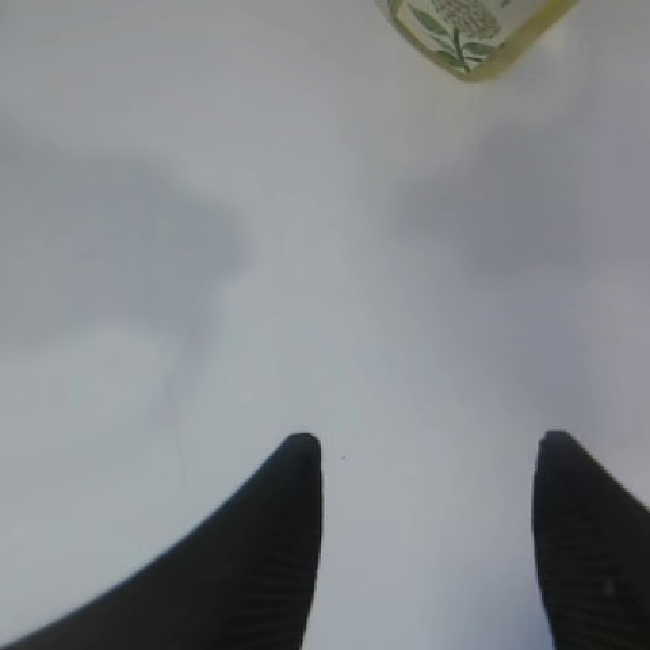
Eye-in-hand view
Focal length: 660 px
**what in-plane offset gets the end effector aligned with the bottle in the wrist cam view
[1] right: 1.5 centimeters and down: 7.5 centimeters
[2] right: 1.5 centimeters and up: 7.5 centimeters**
2

